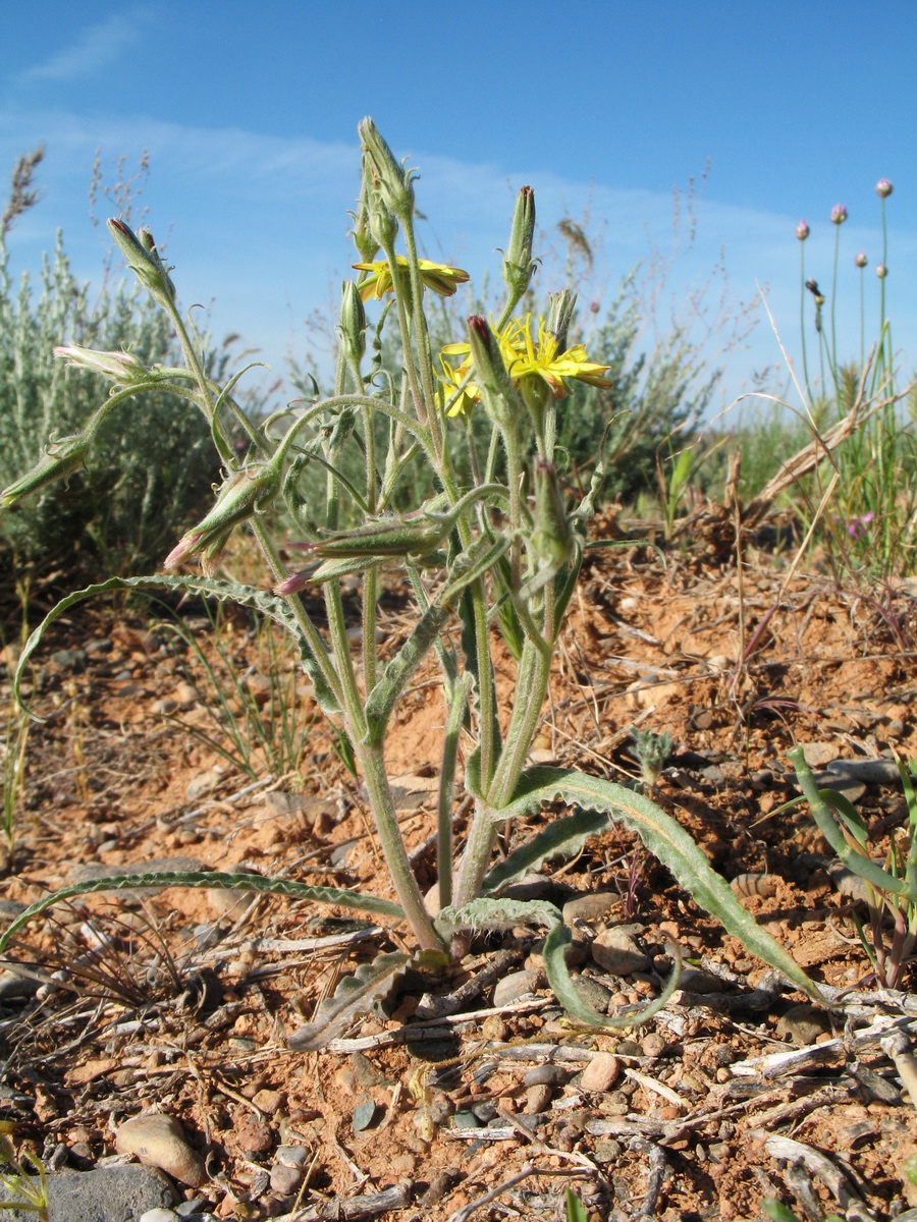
how long is the pebble near x=161, y=1147 actually, not in the image -> 21 millimeters
Longest visible extent of the yellow flower near x=521, y=365? -> 37 millimeters
Check the length of the flower bud near x=230, y=509. -> 32 millimeters
I want to know how far the flower bud near x=230, y=509 is from the camera. -> 243 millimeters
